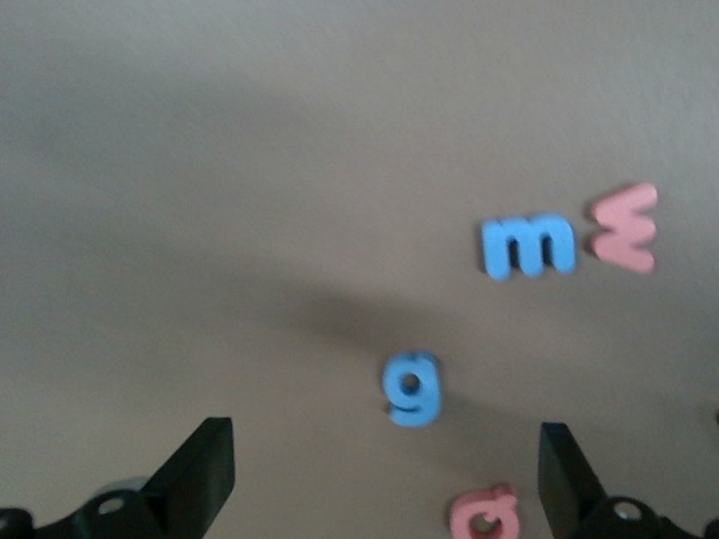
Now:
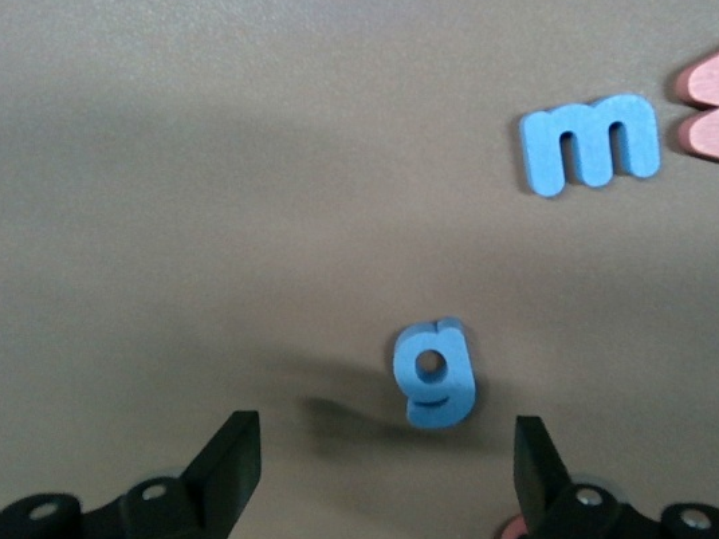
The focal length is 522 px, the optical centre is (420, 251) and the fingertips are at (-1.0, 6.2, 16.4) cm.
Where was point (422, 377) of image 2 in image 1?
[403, 390]
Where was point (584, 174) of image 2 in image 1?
[523, 268]
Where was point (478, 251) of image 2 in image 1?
[448, 310]
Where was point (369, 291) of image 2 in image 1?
[369, 327]
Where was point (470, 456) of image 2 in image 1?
[432, 447]
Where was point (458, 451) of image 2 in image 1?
[423, 442]
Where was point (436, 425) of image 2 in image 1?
[409, 424]
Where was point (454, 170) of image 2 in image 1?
[433, 252]
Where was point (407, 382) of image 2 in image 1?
[391, 393]
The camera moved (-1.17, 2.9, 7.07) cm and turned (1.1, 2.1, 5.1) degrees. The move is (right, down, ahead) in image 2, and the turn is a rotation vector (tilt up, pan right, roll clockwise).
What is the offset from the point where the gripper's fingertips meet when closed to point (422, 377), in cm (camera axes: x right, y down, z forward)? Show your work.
Match in image 1: (403, 390)
Lens distortion: small
Without the rotation = (403, 390) rotated by (-1.1, -2.1, -5.1) degrees = (397, 403)
Parallax in y = 403 - 377 = 26 px
Pixels from centre = 403 - 251 = 152 px
Depth = (focal length * move down - pixels from centre * move ahead) / parallax = (522 * 2.9 - 152 * 7.07) / 26 = (1513.8 - 1074.64) / 26 = 439.16 / 26 = 16.9 cm
Right of the camera = (x - centre x) * depth / focal length = (422 - 420) * 16.9 / 522 = 0.1 cm
Down from the camera = (y - centre y) * depth / focal length = (377 - 251) * 16.9 / 522 = 4.1 cm
From the fingertips = (right, down, depth) - fingertips = (0.1, 4.1, 16.9) - (-1.0, 6.2, 16.4) = (1.1, -2.1, 0.5) cm
If I closed now, would that point be between the fingertips? no
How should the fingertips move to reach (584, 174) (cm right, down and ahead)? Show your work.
Match in image 1: (523, 268)
Lens distortion: small
Without the rotation = (523, 268) rotated by (-1.1, -2.1, -5.1) degrees = (505, 270)
Parallax in y = 270 - 174 = 96 px
Pixels from centre = 270 - 251 = 19 px
Depth = (focal length * move down - pixels from centre * move ahead) / parallax = (522 * 2.9 - 19 * 7.07) / 96 = (1513.8 - 134.33) / 96 = 1379.47 / 96 = 14.4 cm
Right of the camera = (x - centre x) * depth / focal length = (584 - 420) * 14.4 / 522 = 4.5 cm
Down from the camera = (y - centre y) * depth / focal length = (174 - 251) * 14.4 / 522 = -2.1 cm
From the fingertips = (right, down, depth) - fingertips = (4.5, -2.1, 14.4) - (-1.0, 6.2, 16.4) = (5.5, -8.3, -2.0) cm
If I closed now, would that point be between the fingertips? no
